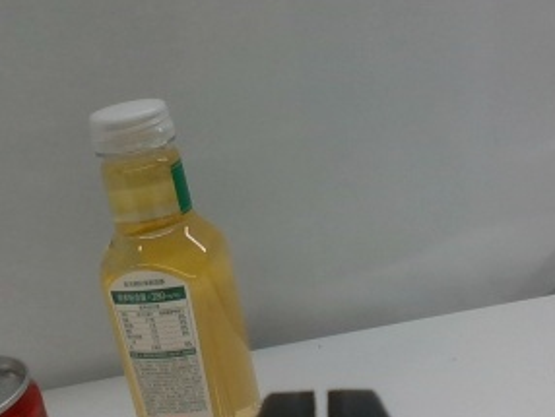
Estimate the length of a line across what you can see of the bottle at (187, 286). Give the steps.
Actual size ≈ 6.7 cm
Opposite edges: (108, 306), (232, 275)
Apparent size = √((232 − 108)² + (306 − 275)²) = 128 px
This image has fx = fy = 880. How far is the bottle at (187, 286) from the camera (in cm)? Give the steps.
Distance = focal length × actual size ÷ apparent size = 880 × 6.7 ÷ 128 = 46.1 cm
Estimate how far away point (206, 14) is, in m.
0.550
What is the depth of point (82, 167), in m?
0.575
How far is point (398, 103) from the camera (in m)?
0.587
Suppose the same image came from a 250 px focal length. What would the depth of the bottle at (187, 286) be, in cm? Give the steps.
Distance = focal length × actual size ÷ apparent size = 250 × 6.7 ÷ 128 = 13.1 cm
